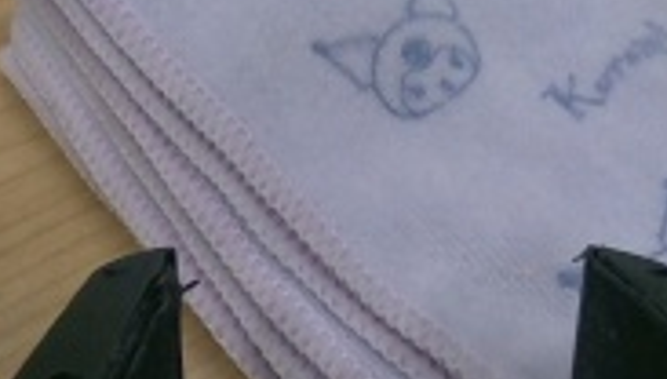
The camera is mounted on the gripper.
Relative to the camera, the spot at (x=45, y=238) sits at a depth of fifteen centimetres.
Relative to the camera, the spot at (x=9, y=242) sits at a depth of fifteen centimetres.
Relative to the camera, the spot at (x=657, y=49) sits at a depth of fifteen centimetres.
